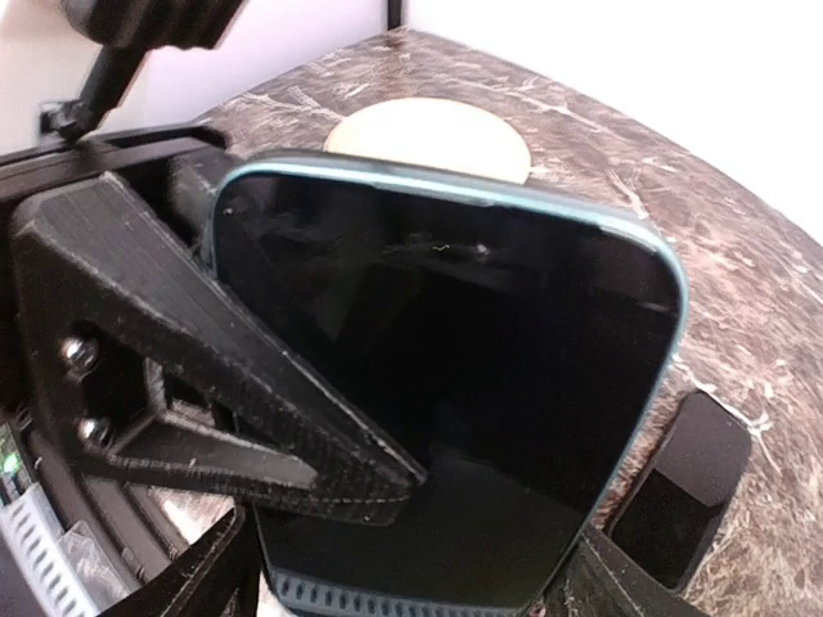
Question: How far must the end effector move forward until its tips are level with the phone at (666, 521)?
Answer: around 9 cm

Question: distance left right from fingers to the phone at (666, 521)?
Answer: 18 cm right

